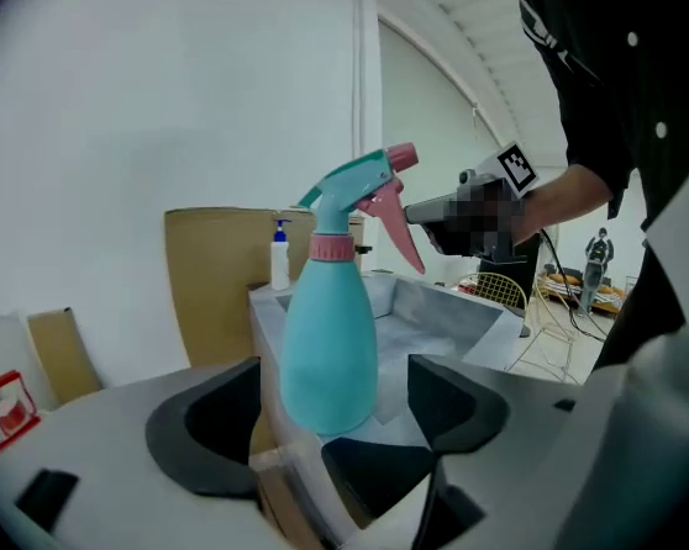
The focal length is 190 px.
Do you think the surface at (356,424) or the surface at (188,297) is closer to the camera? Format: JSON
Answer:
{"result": "surface at (356,424)"}
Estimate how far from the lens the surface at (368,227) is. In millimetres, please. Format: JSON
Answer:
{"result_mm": 690}
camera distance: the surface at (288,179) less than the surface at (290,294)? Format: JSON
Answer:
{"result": false}
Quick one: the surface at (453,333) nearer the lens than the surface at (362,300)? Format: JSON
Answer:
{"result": false}
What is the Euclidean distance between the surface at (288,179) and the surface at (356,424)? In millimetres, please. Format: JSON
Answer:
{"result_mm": 587}
